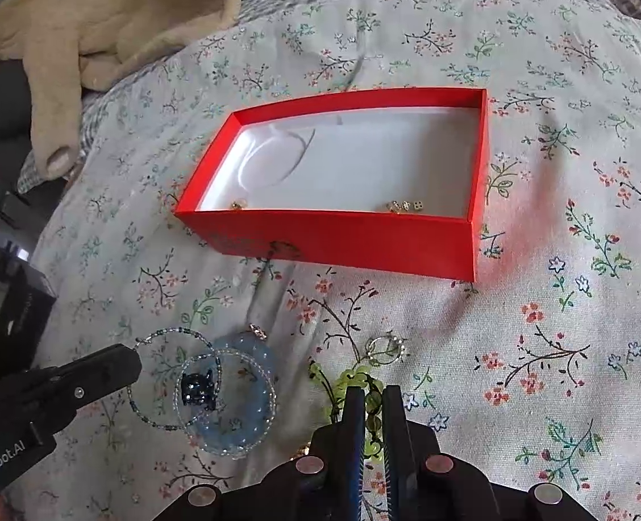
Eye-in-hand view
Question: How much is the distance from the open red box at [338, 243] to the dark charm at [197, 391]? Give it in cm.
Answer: 13.1

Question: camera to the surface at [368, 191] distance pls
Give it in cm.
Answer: 18.2

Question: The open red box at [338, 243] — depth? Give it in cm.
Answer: 18.0

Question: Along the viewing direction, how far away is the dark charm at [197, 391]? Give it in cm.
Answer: 20.6

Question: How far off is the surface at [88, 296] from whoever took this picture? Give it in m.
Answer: 0.303

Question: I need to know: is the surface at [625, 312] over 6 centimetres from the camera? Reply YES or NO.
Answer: YES.

